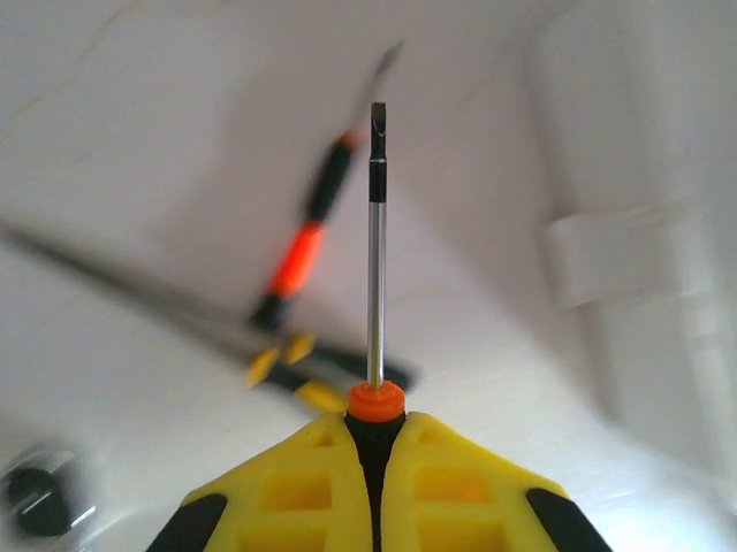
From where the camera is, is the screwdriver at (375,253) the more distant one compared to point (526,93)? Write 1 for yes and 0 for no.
0
